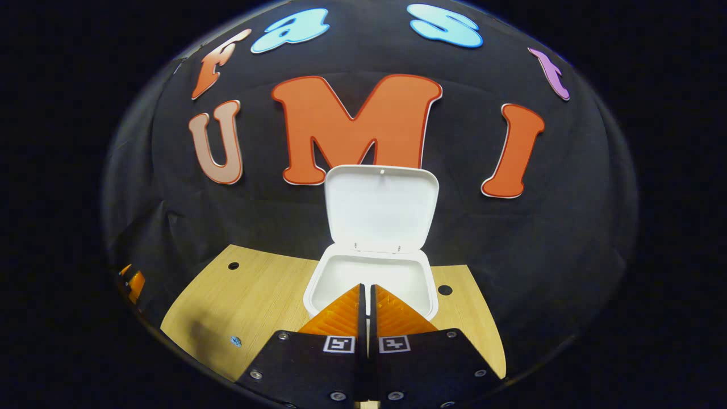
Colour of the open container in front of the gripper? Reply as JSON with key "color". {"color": "white"}
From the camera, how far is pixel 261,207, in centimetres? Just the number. 53.2
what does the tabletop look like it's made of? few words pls Light wood or wood-effect laminate
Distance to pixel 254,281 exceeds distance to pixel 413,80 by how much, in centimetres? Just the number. 28.0
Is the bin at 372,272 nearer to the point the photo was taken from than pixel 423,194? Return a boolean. false
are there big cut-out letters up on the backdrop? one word Yes
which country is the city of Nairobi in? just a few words Kenya
